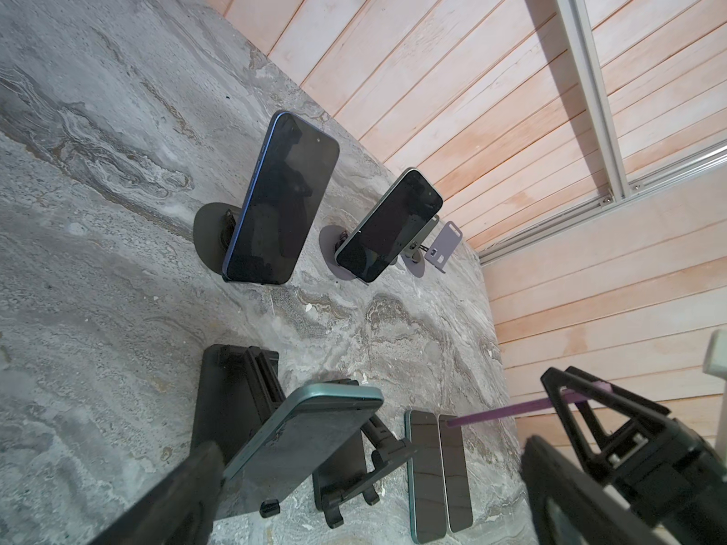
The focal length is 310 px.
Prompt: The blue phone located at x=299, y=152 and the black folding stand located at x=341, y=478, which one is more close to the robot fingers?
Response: blue phone

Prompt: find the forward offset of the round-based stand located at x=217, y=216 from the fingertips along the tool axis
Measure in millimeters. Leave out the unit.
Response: 248

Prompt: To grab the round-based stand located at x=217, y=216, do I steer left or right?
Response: left

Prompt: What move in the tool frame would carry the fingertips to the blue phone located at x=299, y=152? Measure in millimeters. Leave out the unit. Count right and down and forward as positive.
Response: (-61, -61, 212)

